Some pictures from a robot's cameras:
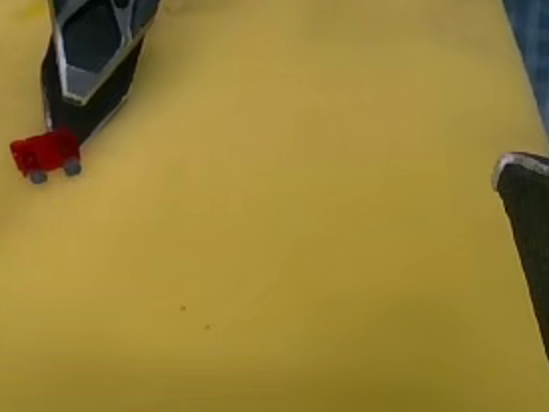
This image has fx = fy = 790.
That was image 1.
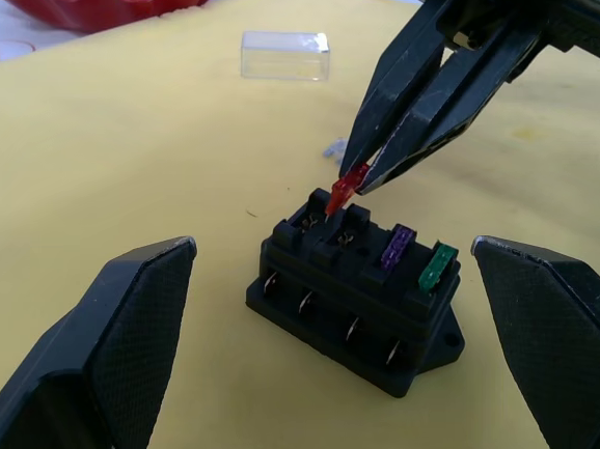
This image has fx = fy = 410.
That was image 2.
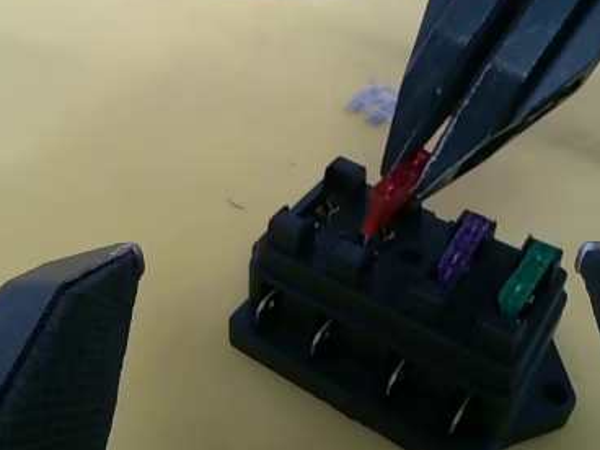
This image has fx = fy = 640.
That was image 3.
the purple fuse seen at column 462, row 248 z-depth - 13.1 centimetres
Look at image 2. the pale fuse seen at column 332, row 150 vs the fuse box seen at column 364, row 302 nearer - The fuse box
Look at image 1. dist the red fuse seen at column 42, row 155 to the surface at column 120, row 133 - 2.5 centimetres
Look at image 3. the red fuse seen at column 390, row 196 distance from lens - 13.6 centimetres
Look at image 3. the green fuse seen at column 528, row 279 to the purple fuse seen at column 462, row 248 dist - 1.4 centimetres
